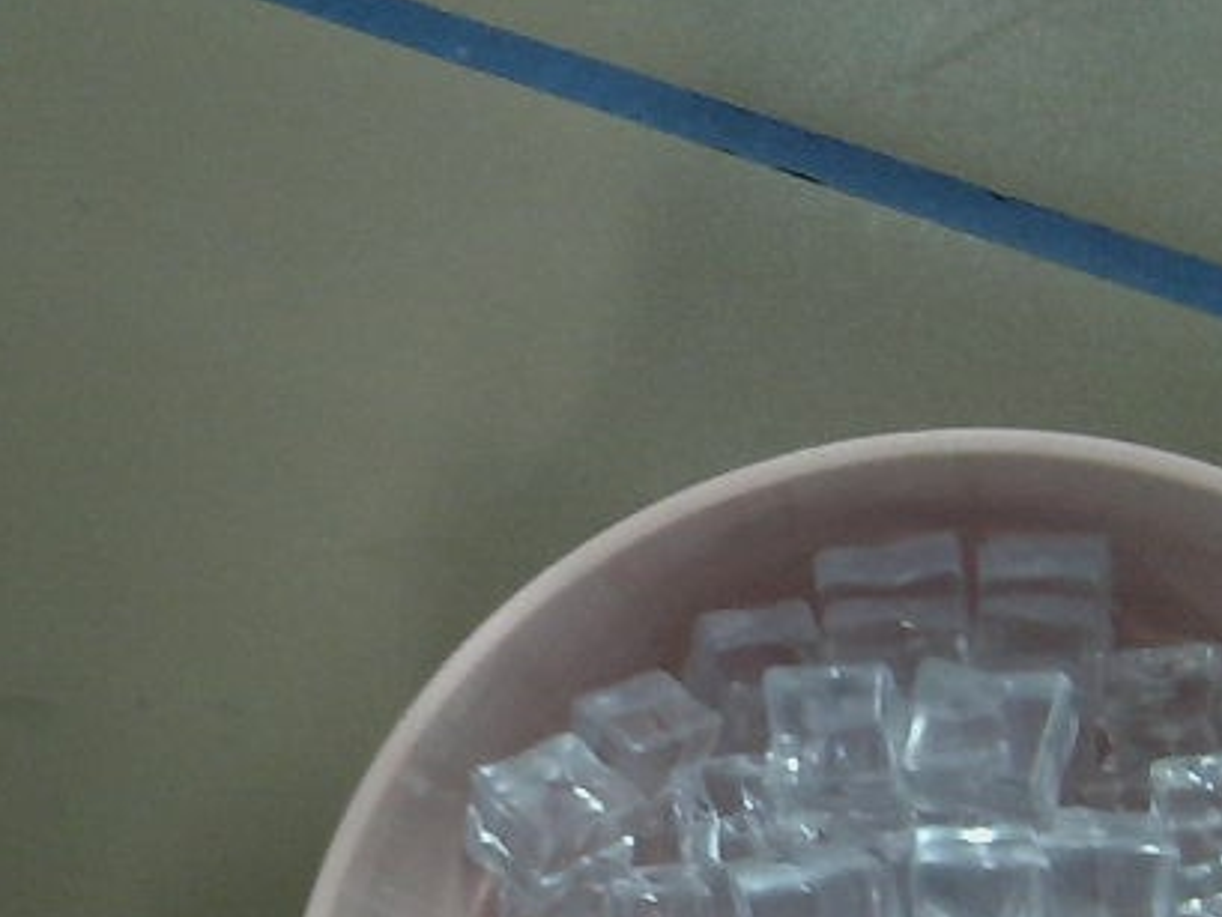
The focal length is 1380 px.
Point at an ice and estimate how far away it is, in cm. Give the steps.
Pixel: (643, 724)
Edges: (602, 689), (687, 759)
Size in pixels = sqrt((687 - 602)^2 + (759 - 689)^2) = 110 px
Physical size: about 2.1 cm
Distance = focal length * physical size / size in pixels = 1380 * 2.1 / 110 = 26.3 cm
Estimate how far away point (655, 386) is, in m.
0.299
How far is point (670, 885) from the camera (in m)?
0.251
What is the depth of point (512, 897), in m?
0.252
